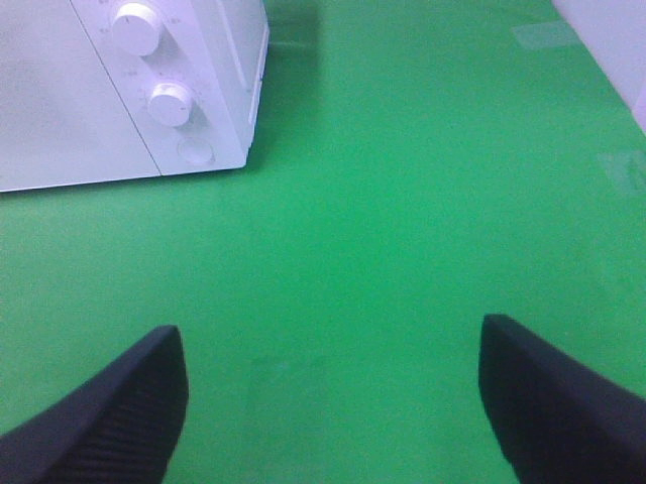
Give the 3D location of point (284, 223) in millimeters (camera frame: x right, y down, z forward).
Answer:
(-38, 0, 486)

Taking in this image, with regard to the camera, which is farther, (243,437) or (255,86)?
(255,86)

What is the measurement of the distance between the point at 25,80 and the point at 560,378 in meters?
0.485

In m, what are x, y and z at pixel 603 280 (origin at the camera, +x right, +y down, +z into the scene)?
(0.227, 0.046, 0.413)

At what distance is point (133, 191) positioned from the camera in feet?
1.756

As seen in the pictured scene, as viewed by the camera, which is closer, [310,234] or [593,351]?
[593,351]

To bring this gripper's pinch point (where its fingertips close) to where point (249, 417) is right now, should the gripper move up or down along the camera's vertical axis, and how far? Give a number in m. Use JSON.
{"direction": "down", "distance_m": 0.108}

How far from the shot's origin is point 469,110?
577mm

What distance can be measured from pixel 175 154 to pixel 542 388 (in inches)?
18.38

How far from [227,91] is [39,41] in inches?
6.06

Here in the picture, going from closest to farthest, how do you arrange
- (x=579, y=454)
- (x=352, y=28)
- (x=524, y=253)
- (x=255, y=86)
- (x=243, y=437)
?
(x=579, y=454)
(x=243, y=437)
(x=524, y=253)
(x=255, y=86)
(x=352, y=28)

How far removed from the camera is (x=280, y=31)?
73.3 cm

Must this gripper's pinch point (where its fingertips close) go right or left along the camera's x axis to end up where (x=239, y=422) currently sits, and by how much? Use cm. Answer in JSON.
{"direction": "left", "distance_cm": 6.0}

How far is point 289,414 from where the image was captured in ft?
1.190

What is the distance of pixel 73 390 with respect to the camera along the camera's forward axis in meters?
0.081

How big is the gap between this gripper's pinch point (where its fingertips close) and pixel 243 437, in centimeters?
26.9

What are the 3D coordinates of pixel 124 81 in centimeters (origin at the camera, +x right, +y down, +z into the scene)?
(-17.2, -12.4, 44.1)

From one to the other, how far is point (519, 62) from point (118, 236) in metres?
0.508

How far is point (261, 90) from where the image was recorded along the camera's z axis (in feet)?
2.097

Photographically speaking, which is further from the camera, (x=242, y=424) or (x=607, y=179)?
(x=607, y=179)

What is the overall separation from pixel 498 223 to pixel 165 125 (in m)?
0.324

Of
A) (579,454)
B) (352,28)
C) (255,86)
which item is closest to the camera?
(579,454)

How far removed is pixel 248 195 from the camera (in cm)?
51.6

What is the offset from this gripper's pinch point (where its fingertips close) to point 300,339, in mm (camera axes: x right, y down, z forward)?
(-18, 61, 282)

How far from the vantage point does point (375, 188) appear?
0.508 meters

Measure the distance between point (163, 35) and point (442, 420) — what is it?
360 millimetres

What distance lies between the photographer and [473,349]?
1.256ft
